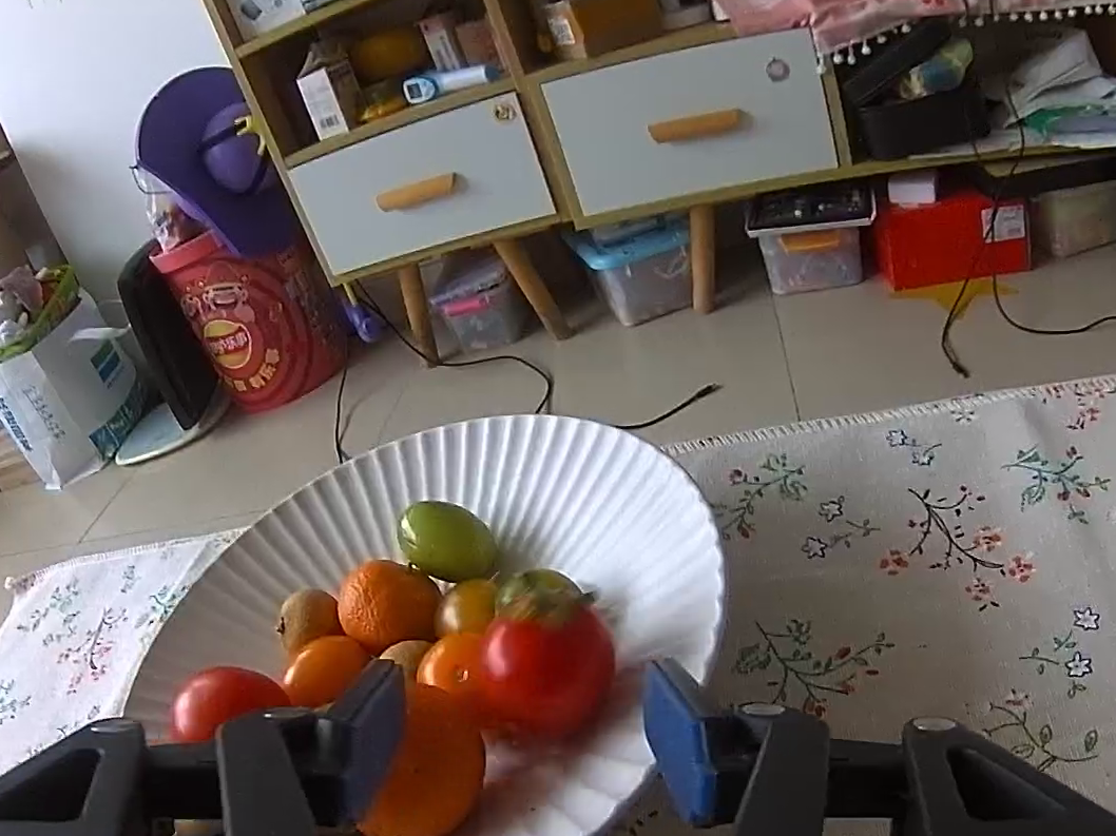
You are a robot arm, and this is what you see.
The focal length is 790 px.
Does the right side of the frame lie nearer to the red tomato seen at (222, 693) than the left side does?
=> No
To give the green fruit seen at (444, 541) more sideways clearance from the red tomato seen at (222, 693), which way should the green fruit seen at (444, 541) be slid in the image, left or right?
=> Right
